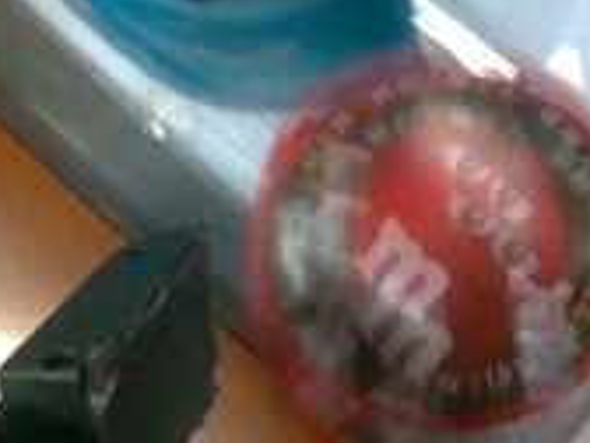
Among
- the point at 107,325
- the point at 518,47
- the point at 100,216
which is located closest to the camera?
the point at 107,325

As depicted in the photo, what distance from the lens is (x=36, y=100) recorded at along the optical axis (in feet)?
0.73

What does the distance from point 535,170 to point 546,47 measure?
13.1 cm

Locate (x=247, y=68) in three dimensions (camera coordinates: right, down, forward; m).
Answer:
(-0.009, -0.032, 0.164)

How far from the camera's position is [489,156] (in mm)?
101

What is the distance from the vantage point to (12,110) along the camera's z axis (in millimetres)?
222

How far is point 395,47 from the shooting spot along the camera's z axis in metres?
0.16

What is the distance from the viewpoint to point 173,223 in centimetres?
21.1

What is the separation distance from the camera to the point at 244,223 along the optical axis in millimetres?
208

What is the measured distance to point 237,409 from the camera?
0.14 m

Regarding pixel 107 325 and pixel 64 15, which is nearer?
pixel 107 325

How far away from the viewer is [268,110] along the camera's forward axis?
0.20 metres

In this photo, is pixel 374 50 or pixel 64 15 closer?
pixel 374 50

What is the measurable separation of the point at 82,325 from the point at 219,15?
0.237 feet

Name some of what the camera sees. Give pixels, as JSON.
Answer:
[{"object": "round red tin", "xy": [451, 261]}]

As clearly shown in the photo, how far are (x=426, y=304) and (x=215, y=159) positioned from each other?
121 mm

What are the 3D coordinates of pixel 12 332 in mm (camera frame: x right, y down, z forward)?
(-52, 21, 147)
